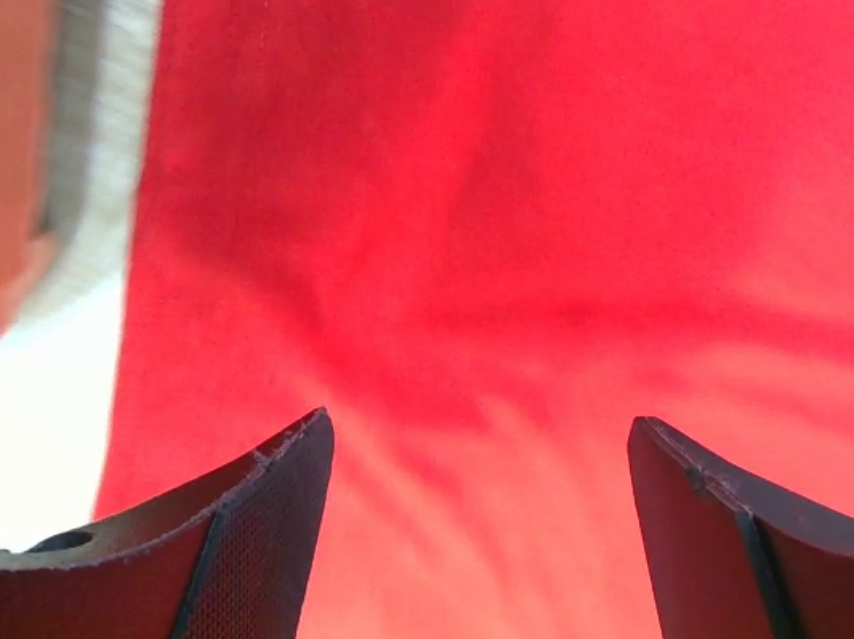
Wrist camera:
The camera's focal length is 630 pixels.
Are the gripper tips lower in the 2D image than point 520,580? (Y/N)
N.

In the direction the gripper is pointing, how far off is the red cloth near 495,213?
The approach depth from the fingertips to the red cloth near 495,213 is about 49 mm.

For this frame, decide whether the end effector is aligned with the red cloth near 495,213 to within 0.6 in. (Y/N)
N

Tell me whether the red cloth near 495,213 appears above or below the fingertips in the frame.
In the frame, the red cloth near 495,213 is above the fingertips.

